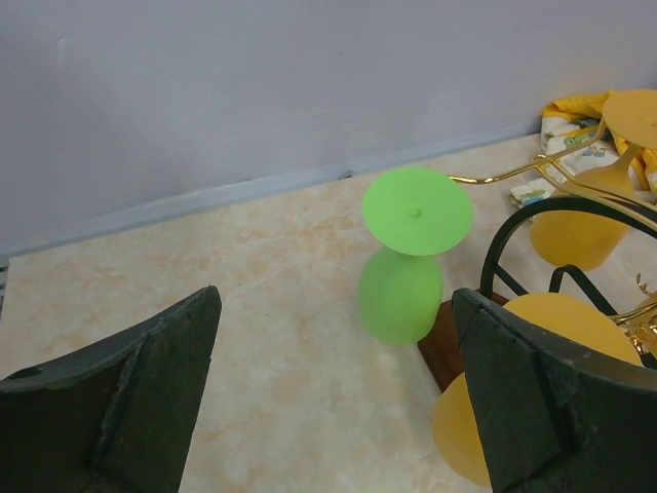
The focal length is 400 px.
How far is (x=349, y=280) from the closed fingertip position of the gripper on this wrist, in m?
0.382

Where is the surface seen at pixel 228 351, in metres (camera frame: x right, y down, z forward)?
(-0.126, 0.125, 0.479)

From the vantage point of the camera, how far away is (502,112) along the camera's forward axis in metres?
0.655

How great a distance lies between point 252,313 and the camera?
0.505 metres

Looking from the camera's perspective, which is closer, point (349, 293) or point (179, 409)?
point (179, 409)

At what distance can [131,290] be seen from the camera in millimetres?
525

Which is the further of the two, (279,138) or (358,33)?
(279,138)

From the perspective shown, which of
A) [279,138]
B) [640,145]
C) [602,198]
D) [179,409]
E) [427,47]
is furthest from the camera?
[279,138]

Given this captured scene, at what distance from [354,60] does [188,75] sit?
20.3 cm

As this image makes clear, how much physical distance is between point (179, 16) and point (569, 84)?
1.948 ft

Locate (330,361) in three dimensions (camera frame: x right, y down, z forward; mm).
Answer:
(-4, 134, 472)

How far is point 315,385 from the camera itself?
45.7 cm

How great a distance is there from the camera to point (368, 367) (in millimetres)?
468

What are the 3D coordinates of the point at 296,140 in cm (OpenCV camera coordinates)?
(-5.5, -15.5, 58.1)

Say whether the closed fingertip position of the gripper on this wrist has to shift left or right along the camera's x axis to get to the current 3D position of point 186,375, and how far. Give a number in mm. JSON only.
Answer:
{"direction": "left", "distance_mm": 44}

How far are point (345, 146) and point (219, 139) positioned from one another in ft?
0.621

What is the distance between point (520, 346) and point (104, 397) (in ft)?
0.297

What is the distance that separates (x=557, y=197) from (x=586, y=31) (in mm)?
436

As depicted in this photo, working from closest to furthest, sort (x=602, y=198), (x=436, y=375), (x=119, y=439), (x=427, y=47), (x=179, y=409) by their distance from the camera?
(x=119, y=439) < (x=179, y=409) < (x=602, y=198) < (x=436, y=375) < (x=427, y=47)

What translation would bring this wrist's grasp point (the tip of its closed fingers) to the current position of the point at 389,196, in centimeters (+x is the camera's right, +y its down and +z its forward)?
(3.8, -5.4, 13.1)

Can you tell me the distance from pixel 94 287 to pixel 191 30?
0.344 metres

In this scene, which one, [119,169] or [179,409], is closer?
[179,409]

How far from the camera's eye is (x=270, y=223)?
0.580 m

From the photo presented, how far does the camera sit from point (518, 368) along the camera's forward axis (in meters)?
0.095

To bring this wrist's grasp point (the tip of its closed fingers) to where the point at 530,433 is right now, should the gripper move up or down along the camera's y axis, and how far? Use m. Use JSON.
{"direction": "down", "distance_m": 0.023}

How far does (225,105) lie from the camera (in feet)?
1.650

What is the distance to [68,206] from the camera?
1.825 feet
